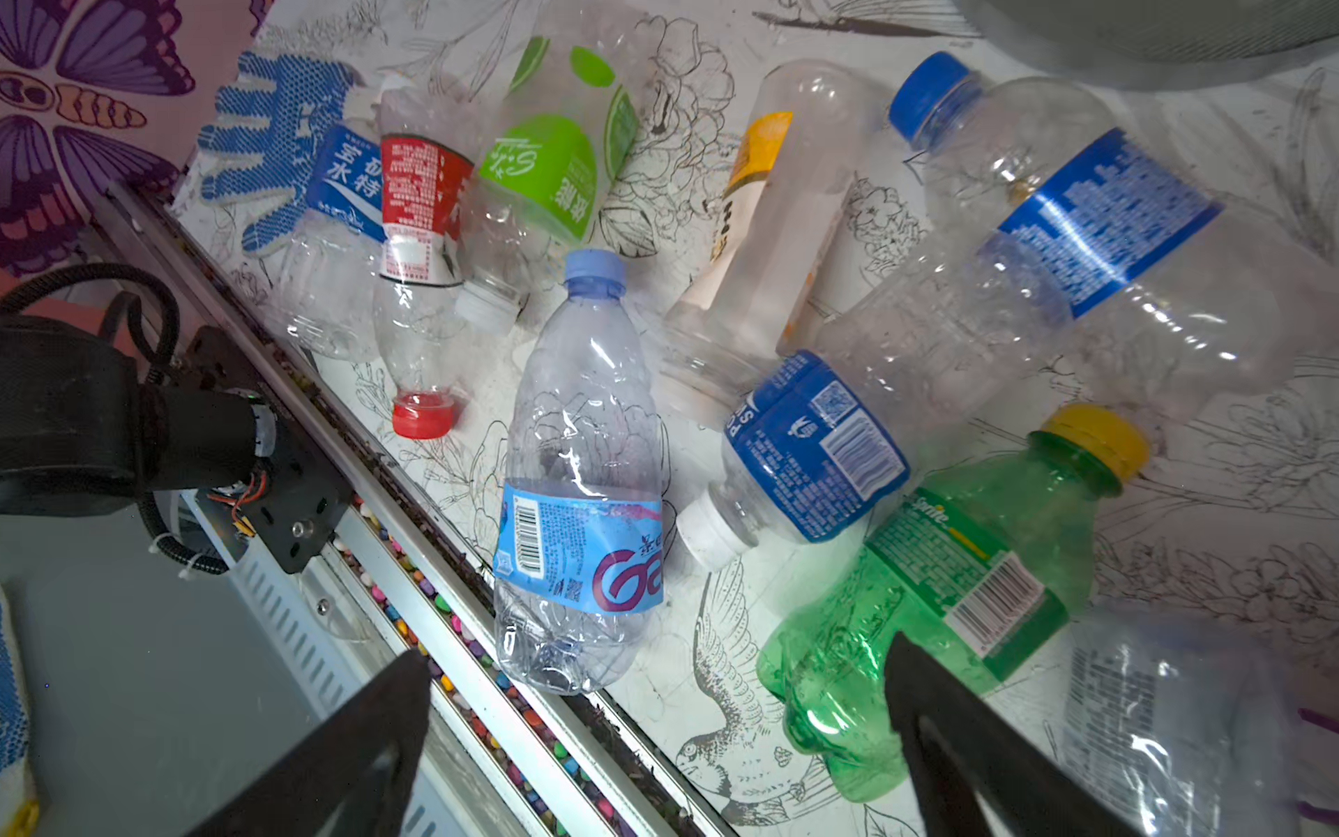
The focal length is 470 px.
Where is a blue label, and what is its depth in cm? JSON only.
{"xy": [806, 437], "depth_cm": 17.4}
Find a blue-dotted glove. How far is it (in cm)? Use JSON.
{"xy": [304, 102], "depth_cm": 36.0}
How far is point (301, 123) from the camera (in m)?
0.359
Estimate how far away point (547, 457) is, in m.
0.231
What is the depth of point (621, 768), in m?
0.255
